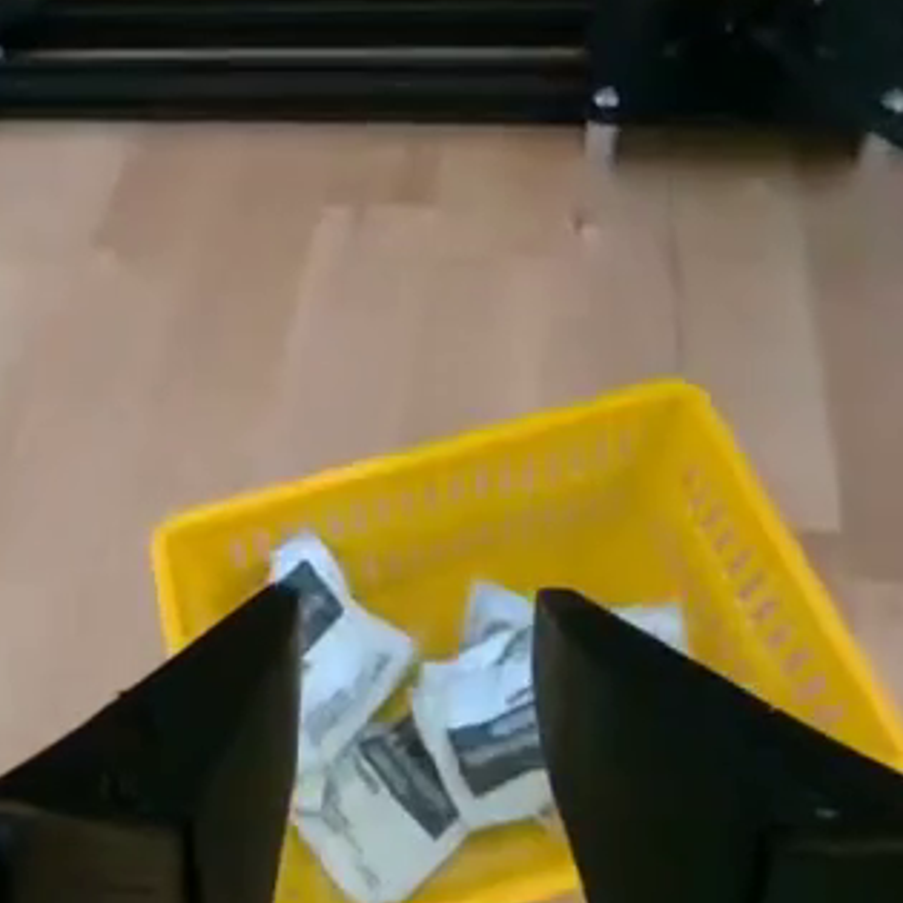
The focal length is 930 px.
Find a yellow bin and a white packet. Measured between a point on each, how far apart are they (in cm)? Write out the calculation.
Yellow bin: pixel (597, 497), depth ≈ 27.3 cm
White packet: pixel (382, 827), depth ≈ 24.6 cm
Difference in the image plane ≈ 10.8 cm
Depth difference = 27.3 − 24.6 = 2.7 cm
Distance = √(difference in the image plane² + depth difference²) = √(10.8² + 2.7²) = 11.1 cm
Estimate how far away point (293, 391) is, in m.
0.338
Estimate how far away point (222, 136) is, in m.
0.424
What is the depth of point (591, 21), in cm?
39.0
